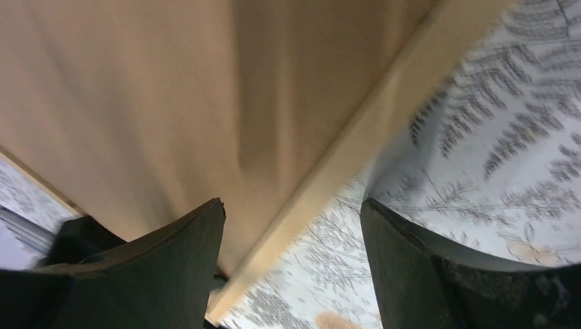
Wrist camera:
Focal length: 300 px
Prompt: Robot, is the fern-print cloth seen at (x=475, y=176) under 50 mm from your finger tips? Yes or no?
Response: No.

